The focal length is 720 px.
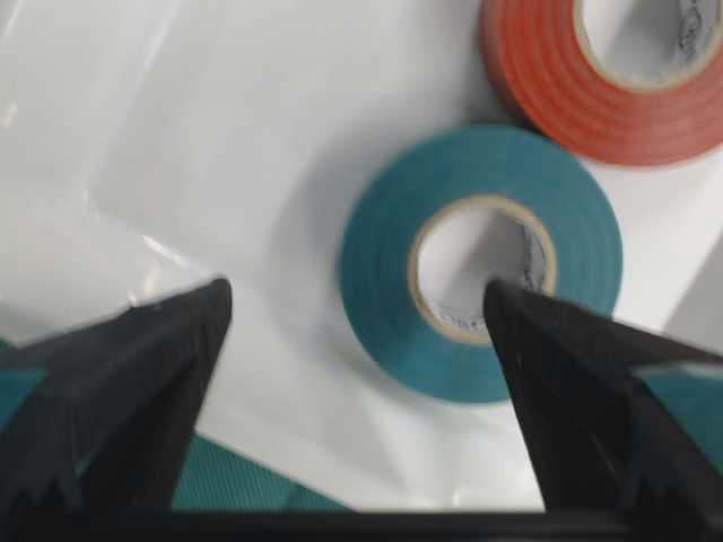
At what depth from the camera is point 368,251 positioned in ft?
0.604

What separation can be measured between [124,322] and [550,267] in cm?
10.9

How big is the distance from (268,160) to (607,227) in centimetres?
9.1

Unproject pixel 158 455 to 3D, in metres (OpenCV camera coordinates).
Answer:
(-0.036, 0.033, 0.130)

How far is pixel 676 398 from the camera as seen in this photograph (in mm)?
95

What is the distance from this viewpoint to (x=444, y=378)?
18.7cm

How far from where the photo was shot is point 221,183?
199 mm

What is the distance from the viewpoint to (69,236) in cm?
18.6

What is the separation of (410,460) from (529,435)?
0.069 meters

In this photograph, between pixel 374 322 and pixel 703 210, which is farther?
pixel 703 210

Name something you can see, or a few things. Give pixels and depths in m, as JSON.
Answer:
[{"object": "teal tape", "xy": [384, 259], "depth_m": 0.184}]

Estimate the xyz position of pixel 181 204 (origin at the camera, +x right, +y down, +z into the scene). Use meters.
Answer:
(-0.048, -0.018, 0.199)

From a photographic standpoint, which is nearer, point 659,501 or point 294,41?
point 659,501

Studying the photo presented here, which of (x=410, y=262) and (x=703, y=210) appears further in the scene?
(x=703, y=210)

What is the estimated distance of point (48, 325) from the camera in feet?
0.557

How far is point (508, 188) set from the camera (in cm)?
18.3

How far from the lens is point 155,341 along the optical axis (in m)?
0.117

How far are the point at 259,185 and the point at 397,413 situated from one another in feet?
0.247
